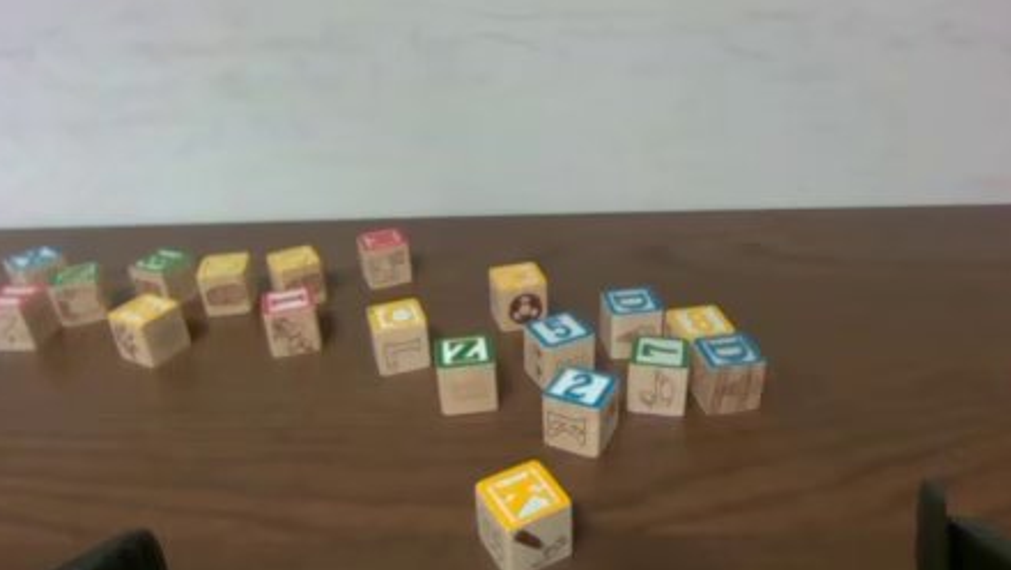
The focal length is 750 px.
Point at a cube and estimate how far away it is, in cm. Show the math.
Position in the image: (460, 352)
Edges: (463, 339), (470, 412)
Apparent size = √((470 - 463)² + (412 - 339)²) = 73 px
Actual size ≈ 3.9 cm
Distance from the camera = focal length × actual size / apparent size = 750 × 3.9 / 73 = 40.1 cm
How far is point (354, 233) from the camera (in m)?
0.596
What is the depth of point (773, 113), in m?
0.576
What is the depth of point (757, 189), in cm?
60.9
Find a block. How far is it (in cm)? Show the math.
Position in the image: (522, 502)
Edges: (505, 472), (546, 567)
Apparent size = √((546 - 505)² + (567 - 472)²) = 103 px
Actual size ≈ 4.2 cm
Distance from the camera = focal length × actual size / apparent size = 750 × 4.2 / 103 = 30.6 cm
